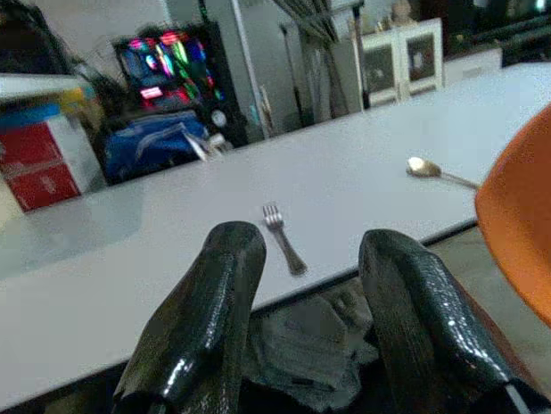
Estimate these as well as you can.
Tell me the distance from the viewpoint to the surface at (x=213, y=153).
About 1.047 m.
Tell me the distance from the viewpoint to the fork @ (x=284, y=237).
About 0.473 m.
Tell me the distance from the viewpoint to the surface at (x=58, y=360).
About 0.354 m.
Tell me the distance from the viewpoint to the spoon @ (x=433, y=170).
About 0.555 m.
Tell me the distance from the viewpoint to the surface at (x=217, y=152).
About 1.043 m.
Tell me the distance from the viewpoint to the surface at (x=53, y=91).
About 0.928 m.
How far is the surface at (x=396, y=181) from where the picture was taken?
About 0.561 m.
